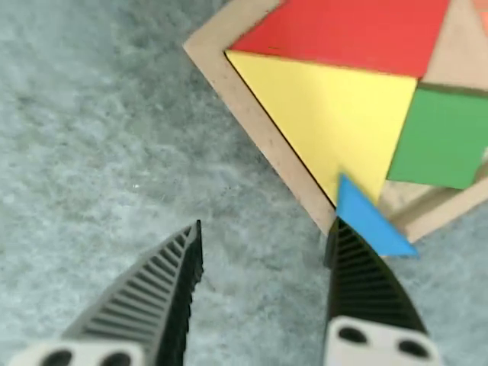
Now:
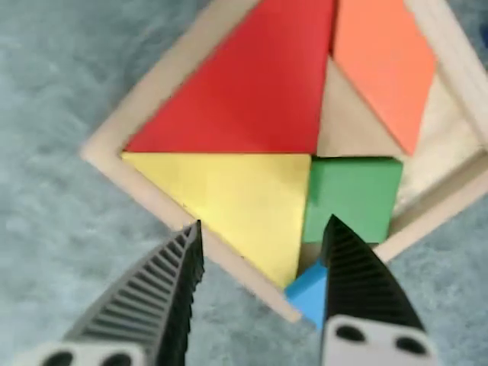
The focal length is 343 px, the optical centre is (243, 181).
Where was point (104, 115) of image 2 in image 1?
[212, 11]
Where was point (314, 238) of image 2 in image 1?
[401, 175]
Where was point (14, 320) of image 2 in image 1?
[59, 243]
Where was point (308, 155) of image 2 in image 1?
[414, 80]
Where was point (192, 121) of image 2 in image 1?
[308, 24]
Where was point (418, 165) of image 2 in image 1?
out of view
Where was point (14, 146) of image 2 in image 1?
[110, 35]
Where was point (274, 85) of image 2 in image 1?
out of view
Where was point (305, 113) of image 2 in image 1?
[423, 31]
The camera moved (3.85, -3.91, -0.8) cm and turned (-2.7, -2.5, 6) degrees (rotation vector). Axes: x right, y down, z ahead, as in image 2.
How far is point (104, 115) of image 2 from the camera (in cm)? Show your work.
In image 1: (212, 11)
Lens distortion: small
Corrected for the turn = (212, 11) rotated by (2.7, 2.5, -6) degrees = (208, -5)
Shift in y = -5 − 115 = -120 px
Pixels from centre = -5 − 181 = -186 px
Depth = (focal length × move down − pixels from centre × move ahead) ÷ shift = (343 × (-3.91) − (-186) × (-0.8)) ÷ (-120) = (-1341.13 − 148.8) ÷ (-120) = -1489.93 ÷ (-120) = 12.4 cm
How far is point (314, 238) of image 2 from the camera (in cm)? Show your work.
In image 1: (401, 175)
Lens distortion: small
Corrected for the turn = (401, 175) rotated by (2.7, 2.5, -6) degrees = (418, 141)
Shift in x = 418 − 314 = 104 px
Pixels from centre = 418 − 243 = 175 px
Depth = (focal length × move right − pixels from centre × move ahead) ÷ shift = (343 × 3.85 − 175 × (-0.8)) ÷ 104 = (1320.55 − (-140)) ÷ 104 = 1460.55 ÷ 104 = 14.0 cm
